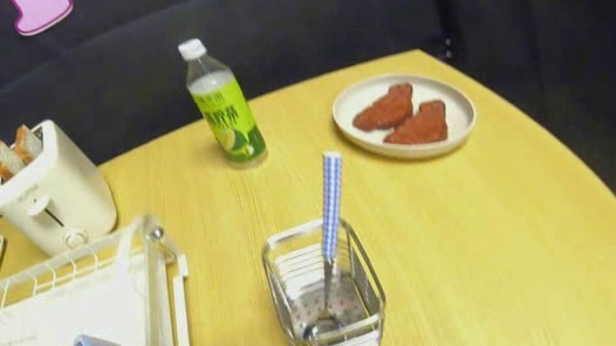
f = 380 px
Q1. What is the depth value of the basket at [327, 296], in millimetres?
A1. 329

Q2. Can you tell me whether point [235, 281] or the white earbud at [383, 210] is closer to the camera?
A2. not visible

